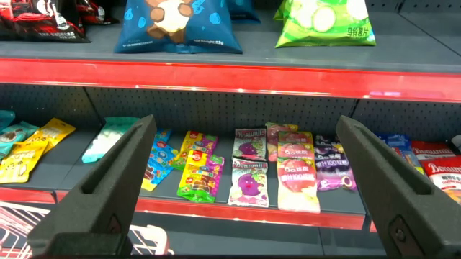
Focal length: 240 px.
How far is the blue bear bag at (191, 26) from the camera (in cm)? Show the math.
Real size ~ 17.2 cm
Edge pixels: (123, 26), (231, 26)
Size in pixels = 231 - 123 = 108 px
Distance = focal length * real size / size in pixels = 240 * 17.2 / 108 = 38.2 cm
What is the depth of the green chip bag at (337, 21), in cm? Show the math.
Real size ~ 14.1 cm
Edge pixels: (284, 23), (369, 21)
Size in pixels = sqrt((369 - 284)**2 + (23 - 21)**2) = 85 px
Distance = focal length * real size / size in pixels = 240 * 14.1 / 85 = 39.8 cm
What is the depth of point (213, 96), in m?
0.81
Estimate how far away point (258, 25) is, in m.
0.50
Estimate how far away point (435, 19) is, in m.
0.53
